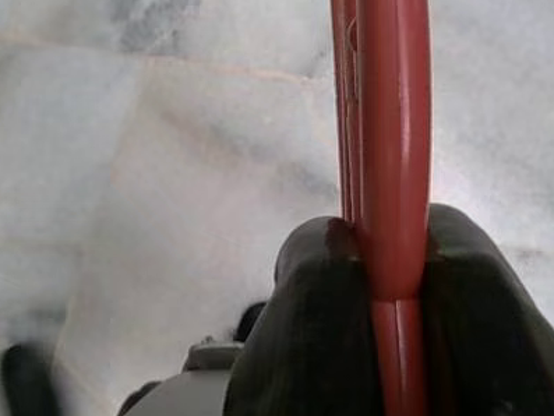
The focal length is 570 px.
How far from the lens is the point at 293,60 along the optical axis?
63.9cm

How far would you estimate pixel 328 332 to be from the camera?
0.060m

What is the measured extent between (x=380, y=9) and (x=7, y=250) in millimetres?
668

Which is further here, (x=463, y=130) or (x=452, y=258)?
(x=463, y=130)

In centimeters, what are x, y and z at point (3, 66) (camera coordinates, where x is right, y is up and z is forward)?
(-31.0, 16.0, 66.1)

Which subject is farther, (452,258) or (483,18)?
(483,18)

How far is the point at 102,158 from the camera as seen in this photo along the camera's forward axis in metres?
0.647

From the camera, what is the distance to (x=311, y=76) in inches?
25.07

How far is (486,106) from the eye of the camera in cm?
62.5

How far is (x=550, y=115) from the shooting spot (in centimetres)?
62.2

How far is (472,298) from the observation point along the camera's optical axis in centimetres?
6.2

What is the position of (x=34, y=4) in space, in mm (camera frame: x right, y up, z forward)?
(-274, 228, 661)

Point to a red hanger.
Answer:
(383, 110)

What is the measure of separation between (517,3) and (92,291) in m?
0.570

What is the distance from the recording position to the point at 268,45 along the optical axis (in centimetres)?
64.2

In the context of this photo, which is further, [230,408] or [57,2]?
[57,2]

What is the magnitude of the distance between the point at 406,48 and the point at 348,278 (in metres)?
0.028

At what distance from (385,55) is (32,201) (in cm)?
65.2
